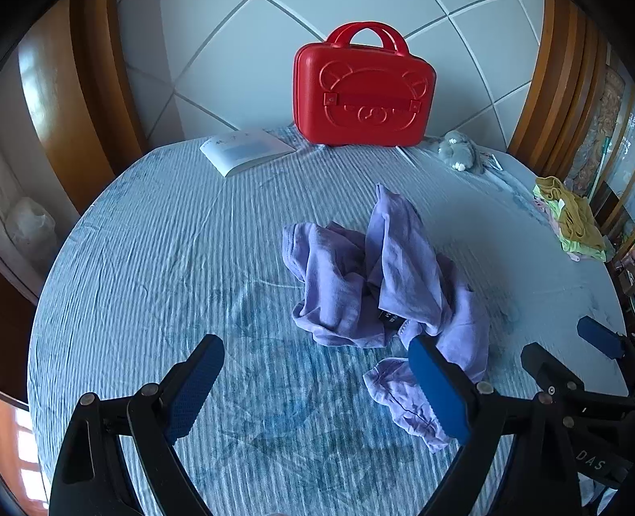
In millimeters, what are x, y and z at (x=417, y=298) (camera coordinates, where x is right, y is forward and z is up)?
(94, 220, -38)

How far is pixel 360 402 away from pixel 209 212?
0.36 meters

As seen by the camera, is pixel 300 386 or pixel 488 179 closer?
pixel 300 386

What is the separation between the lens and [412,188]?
44.5 centimetres

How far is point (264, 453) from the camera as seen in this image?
0.615 ft

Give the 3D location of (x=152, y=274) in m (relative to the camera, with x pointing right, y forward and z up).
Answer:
(-0.243, 0.311, -0.023)

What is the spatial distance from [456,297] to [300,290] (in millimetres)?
182

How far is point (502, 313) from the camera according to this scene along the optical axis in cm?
28.5

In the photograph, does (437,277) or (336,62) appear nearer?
(437,277)

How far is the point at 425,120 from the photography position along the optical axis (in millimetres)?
467

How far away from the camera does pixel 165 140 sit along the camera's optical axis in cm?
71.4

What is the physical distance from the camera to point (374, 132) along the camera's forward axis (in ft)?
1.60

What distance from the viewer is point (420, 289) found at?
22.6cm

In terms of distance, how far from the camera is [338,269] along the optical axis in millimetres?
228

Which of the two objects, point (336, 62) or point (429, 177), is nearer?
point (336, 62)

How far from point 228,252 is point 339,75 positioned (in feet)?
1.24

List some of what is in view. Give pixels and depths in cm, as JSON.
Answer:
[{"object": "white booklet", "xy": [243, 150], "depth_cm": 49.0}, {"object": "crumpled purple garment", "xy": [397, 269], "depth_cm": 22.7}, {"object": "red bear-face case", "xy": [363, 95], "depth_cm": 41.6}, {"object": "grey plush toy", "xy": [458, 152], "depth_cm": 48.1}, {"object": "blue striped cloth", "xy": [134, 257], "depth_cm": 33.0}]

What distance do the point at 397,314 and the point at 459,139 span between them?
1.700 ft
